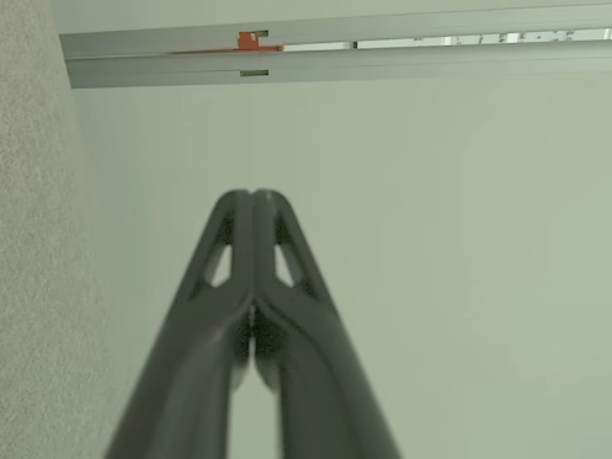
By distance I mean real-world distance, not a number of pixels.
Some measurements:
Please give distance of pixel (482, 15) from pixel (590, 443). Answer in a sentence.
distance from pixel (482, 15) to pixel (590, 443) is roughly 0.836 m
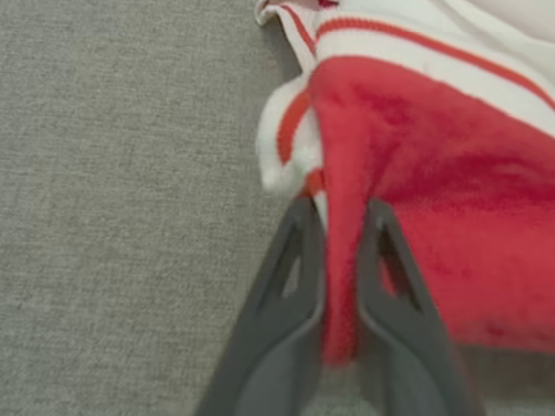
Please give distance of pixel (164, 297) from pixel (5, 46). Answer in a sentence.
distance from pixel (164, 297) to pixel (5, 46) is roughly 0.116 m
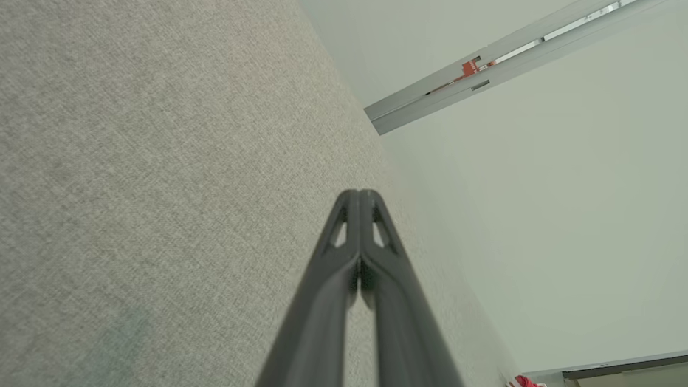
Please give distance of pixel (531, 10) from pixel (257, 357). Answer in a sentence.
distance from pixel (531, 10) to pixel (257, 357) is roughly 0.692 m
